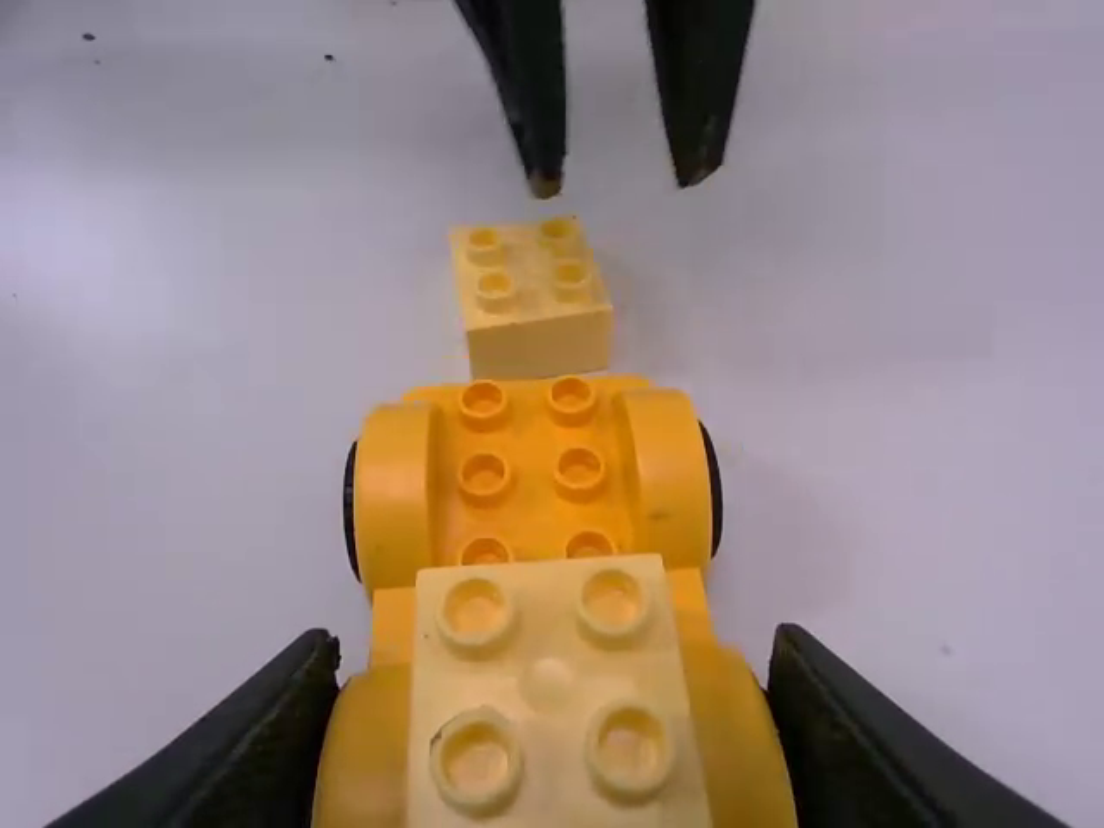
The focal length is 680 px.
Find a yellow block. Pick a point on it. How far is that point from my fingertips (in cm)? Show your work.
Where the fingertips would meet: pixel (558, 669), depth ≈ 9.5 cm
Yellow block: pixel (570, 466), depth ≈ 11.8 cm
Ahead = object depth − fingertip depth = 11.8 − 9.5 = 2.3 cm
Right of the fingertips ≈ 0.2 cm
Down from the fingertips ≈ -2.7 cm
Total distance = √(ahead² + right² + down²) = √(2.3² + 0.2² + (-2.7)²) = 3.6 cm
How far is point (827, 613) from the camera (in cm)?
12.2
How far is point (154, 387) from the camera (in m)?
0.159
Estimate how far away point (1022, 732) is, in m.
0.109
